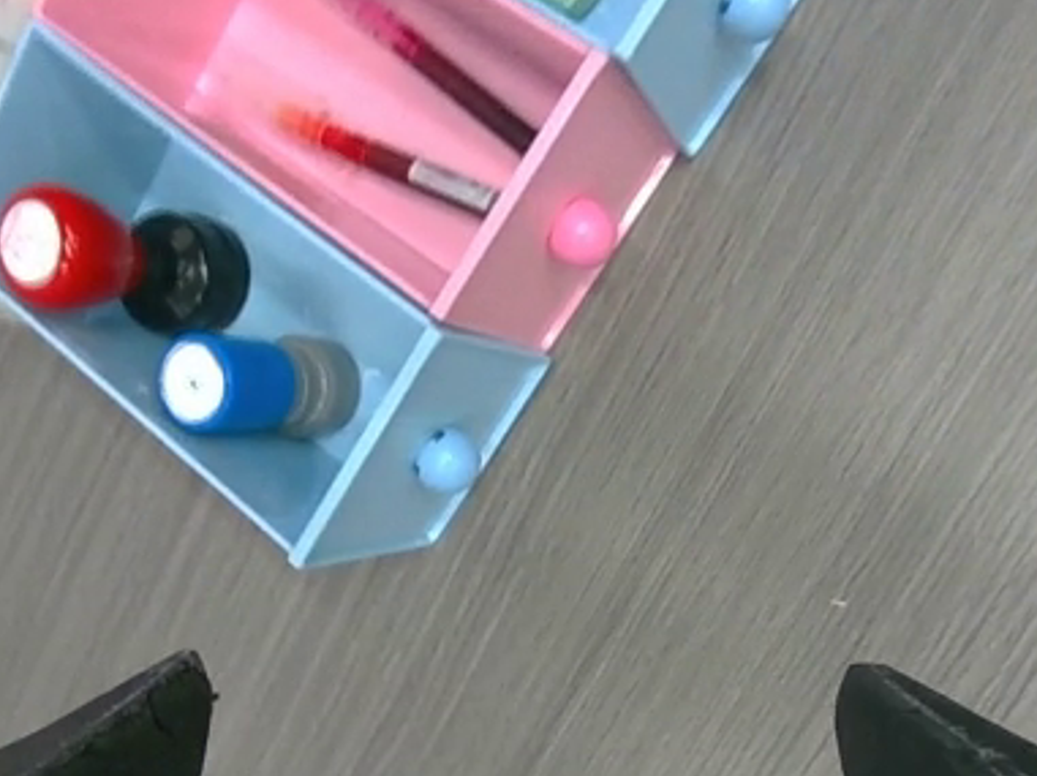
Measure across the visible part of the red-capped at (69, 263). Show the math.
Physical size ≈ 3.3 cm
Opposite edges: (69, 189), (69, 309)
Apparent size = 309 - 189 = 120 px
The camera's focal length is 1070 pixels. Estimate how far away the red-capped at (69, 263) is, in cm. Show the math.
Depth = focal length · physical size / apparent size = 1070 · 3.3 / 120 = 29.4 cm
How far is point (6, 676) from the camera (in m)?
0.413
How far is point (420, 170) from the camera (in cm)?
33.3
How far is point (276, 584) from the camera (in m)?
0.371
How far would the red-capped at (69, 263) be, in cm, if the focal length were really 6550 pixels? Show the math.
Depth = focal length · physical size / apparent size = 6550 · 3.3 / 120 = 180.1 cm
